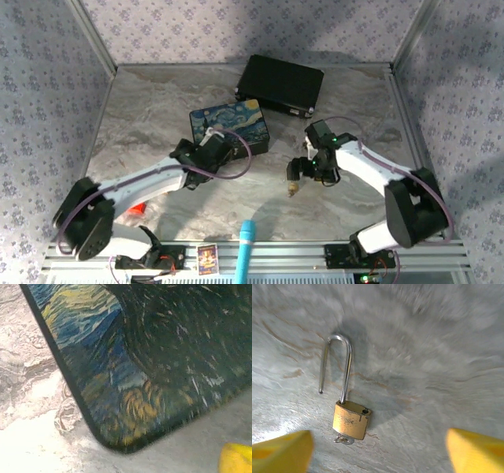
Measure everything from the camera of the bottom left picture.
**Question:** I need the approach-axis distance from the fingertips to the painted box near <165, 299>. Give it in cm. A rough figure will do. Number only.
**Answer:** 3

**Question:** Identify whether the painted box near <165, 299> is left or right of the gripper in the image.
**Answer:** right

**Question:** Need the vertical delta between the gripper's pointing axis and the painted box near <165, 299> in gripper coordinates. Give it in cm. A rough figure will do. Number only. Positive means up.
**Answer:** +5

